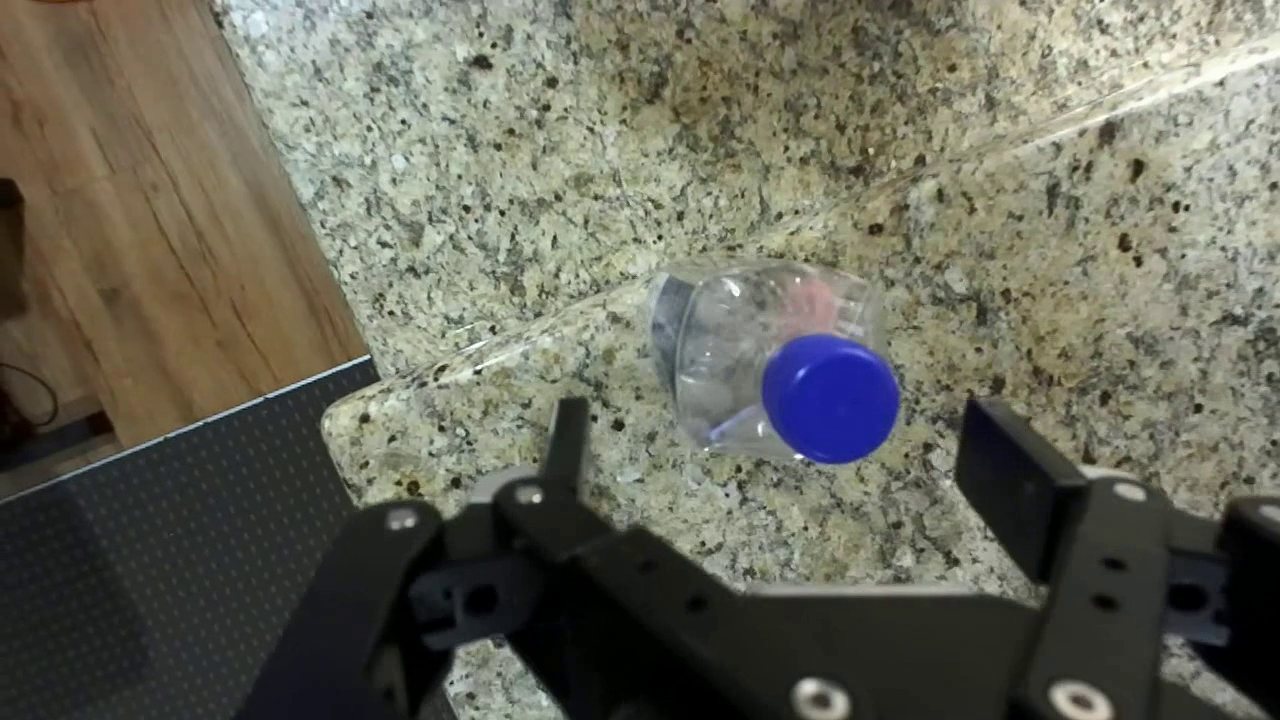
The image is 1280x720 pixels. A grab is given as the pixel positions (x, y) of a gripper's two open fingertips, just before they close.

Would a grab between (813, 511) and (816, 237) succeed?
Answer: Yes

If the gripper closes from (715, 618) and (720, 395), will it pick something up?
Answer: No

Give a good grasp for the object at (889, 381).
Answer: [[772, 511], [817, 236]]

